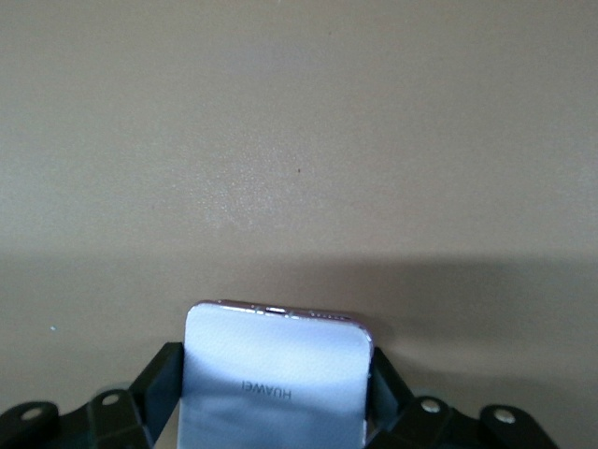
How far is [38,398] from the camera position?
16.7cm

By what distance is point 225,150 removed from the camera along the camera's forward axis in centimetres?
15.8

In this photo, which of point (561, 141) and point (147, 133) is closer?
point (561, 141)

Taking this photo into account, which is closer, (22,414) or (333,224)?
(22,414)

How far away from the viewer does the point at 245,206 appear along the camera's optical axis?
0.513ft

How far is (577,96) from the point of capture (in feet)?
0.456

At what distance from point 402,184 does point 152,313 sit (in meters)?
0.122

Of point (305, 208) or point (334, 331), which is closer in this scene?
point (334, 331)

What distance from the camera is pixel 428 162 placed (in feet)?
0.480

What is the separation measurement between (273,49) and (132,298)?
0.127 meters

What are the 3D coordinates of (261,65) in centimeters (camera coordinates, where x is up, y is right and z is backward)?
(7.0, -1.8, -15.7)

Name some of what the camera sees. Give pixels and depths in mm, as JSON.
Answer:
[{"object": "pale lavender phone", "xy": [276, 369], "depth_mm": 133}]

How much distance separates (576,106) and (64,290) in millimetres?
232

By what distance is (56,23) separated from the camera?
173 millimetres

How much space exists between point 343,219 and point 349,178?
0.017 metres

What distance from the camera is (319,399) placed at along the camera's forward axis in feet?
0.429

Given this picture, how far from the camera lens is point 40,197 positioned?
171 mm

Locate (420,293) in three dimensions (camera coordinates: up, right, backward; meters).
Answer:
(-0.027, 0.049, -0.147)
